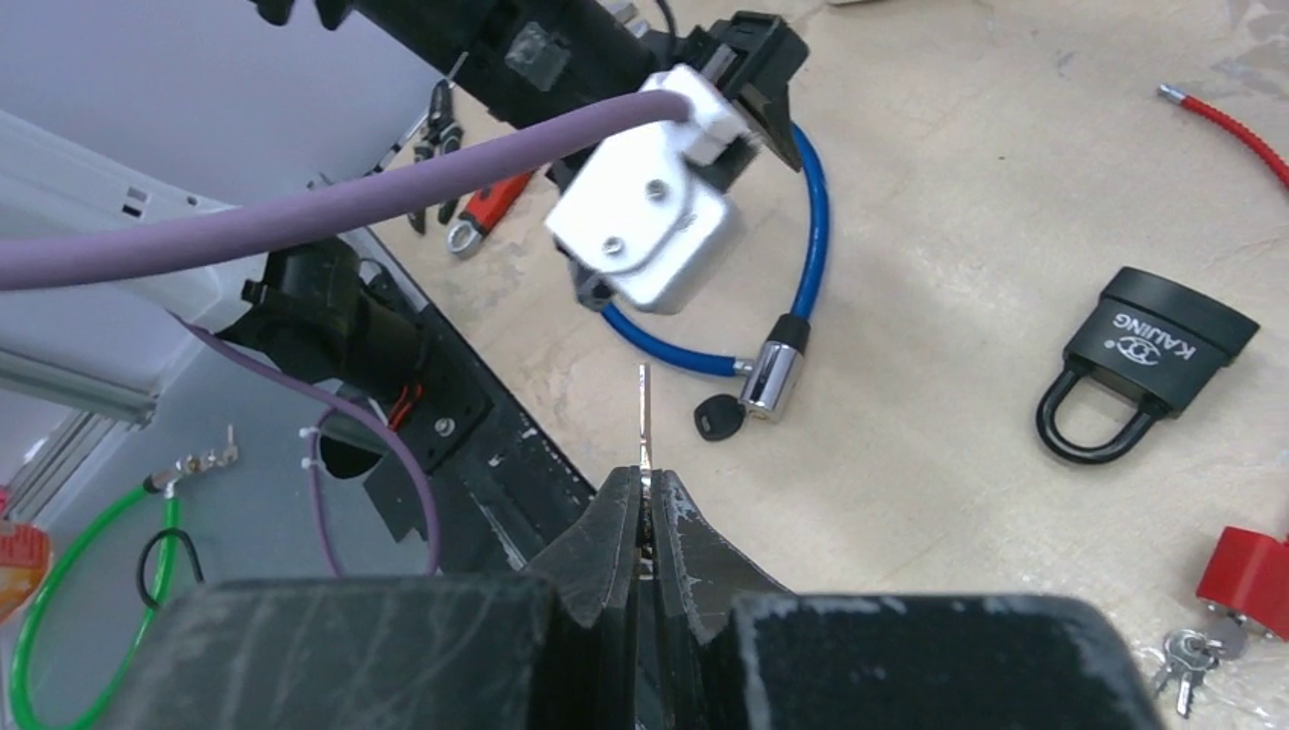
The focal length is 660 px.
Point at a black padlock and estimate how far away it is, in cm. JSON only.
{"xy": [1162, 335], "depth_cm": 28.2}
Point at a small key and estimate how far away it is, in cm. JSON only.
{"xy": [1187, 654], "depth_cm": 26.2}
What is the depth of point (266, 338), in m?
0.397
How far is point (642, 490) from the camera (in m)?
0.127
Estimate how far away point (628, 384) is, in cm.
42.9
